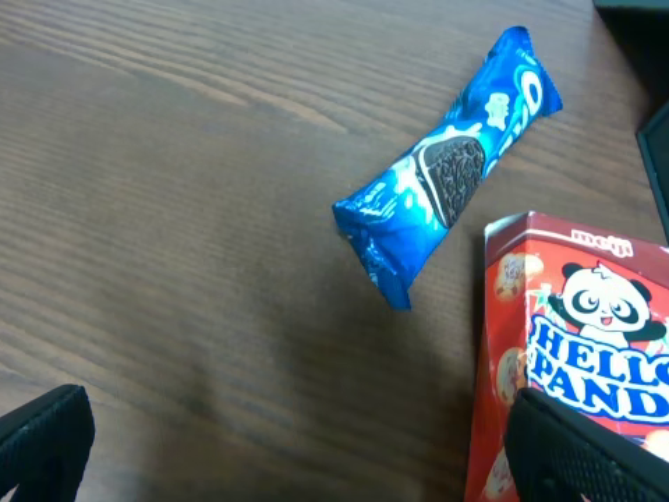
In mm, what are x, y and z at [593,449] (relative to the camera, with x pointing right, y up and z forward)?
(39, -30, 72)

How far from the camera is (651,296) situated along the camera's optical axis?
0.176 metres

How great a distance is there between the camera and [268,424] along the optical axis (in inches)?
6.86

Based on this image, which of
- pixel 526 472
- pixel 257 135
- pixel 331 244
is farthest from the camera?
pixel 257 135

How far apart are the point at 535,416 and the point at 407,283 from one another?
0.115 m

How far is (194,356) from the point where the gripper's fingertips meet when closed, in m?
0.102

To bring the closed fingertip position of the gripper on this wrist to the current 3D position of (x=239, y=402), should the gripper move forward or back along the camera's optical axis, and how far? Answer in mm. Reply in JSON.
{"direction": "forward", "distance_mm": 82}

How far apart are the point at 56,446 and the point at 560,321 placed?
0.522ft

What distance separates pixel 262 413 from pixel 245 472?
22 mm

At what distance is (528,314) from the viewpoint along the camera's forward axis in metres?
0.167

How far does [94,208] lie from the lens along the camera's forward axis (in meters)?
0.212

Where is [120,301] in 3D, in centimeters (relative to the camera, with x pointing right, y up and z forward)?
(-9.3, -2.2, 19.0)

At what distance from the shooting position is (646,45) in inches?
14.80

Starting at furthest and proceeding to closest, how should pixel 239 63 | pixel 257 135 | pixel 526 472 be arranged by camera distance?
pixel 239 63 > pixel 257 135 > pixel 526 472

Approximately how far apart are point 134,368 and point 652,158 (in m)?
0.312

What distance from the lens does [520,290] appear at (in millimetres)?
177

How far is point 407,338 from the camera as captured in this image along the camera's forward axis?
0.671ft

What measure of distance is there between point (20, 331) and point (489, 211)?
0.234 meters

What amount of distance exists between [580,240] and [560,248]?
0.010 meters

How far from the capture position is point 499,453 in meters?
0.154

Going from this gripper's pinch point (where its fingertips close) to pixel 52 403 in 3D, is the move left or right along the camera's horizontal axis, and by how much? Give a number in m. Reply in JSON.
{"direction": "left", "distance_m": 0.042}

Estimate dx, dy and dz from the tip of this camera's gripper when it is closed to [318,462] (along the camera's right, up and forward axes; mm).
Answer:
(3, -46, 76)

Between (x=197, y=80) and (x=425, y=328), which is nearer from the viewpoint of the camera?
(x=425, y=328)

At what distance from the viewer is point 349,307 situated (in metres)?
0.208

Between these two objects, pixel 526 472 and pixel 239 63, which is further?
pixel 239 63

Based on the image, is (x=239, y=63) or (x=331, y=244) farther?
(x=239, y=63)

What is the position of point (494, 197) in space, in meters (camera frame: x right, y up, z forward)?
(0.088, 0.030, 0.259)
